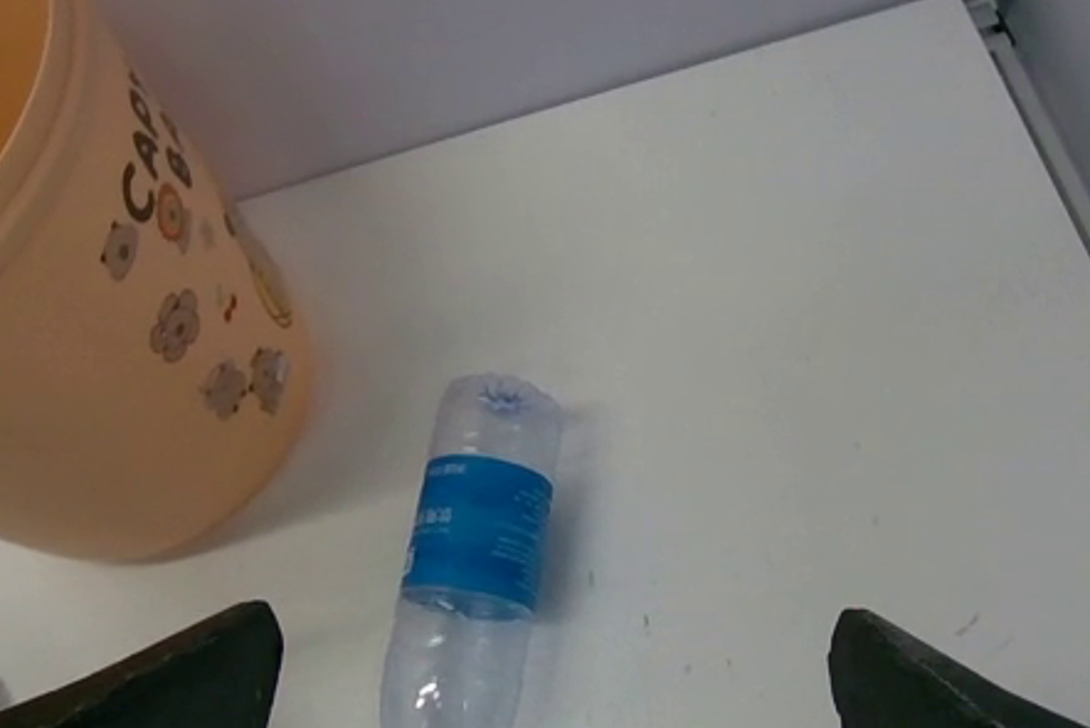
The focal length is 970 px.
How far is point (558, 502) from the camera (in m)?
0.489
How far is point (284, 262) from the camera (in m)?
0.569
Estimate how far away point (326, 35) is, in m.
0.500
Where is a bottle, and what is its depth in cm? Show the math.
Position in the image: (474, 556)
Edges: (398, 608), (529, 632)
Size in pixels = sqrt((529 - 398)^2 + (632 - 608)^2) = 133 px
True size: about 6.0 cm
Depth = focal length * true size / size in pixels = 970 * 6.0 / 133 = 43.8 cm
